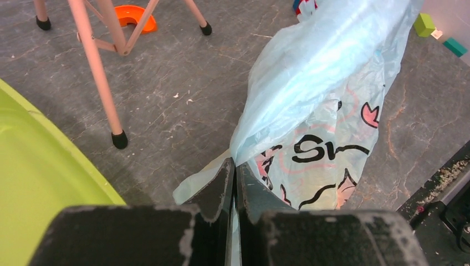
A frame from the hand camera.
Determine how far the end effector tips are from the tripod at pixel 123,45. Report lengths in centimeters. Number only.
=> 33.6
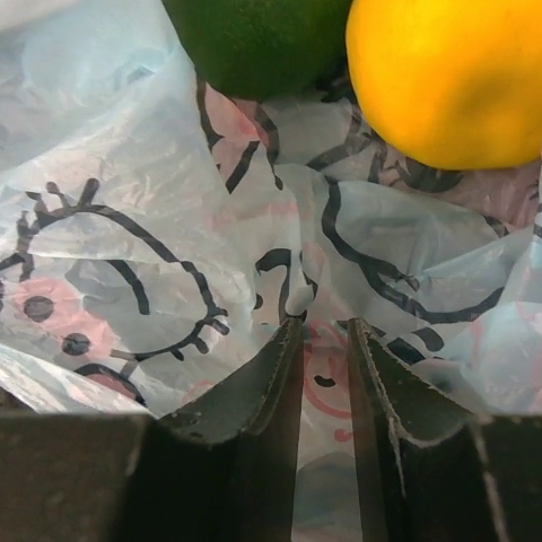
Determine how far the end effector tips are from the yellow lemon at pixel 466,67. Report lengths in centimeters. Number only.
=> 8.2
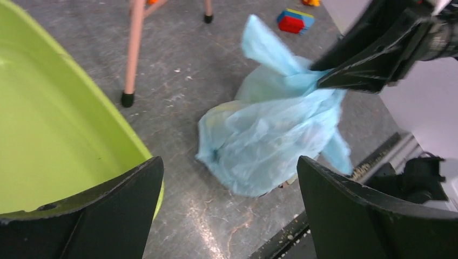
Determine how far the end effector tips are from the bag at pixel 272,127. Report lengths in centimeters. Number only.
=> 16.9
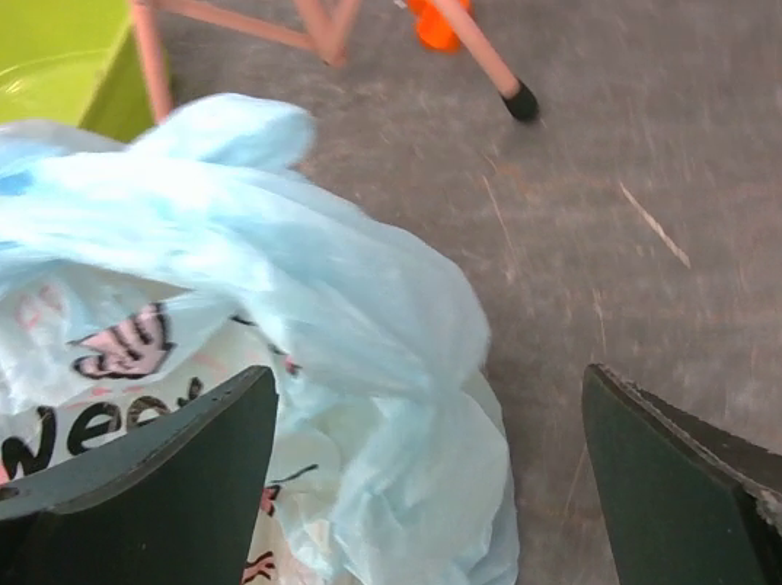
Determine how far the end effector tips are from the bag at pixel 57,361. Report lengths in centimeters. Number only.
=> 13.2
